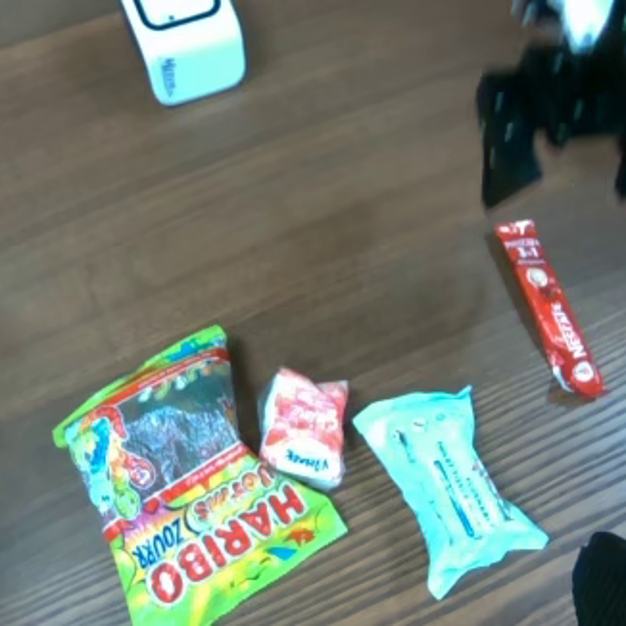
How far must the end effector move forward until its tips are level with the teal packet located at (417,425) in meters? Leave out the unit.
0.269
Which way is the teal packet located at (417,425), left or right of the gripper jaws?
right
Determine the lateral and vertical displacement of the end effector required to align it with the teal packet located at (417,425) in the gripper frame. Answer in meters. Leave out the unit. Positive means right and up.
(0.096, -0.151)
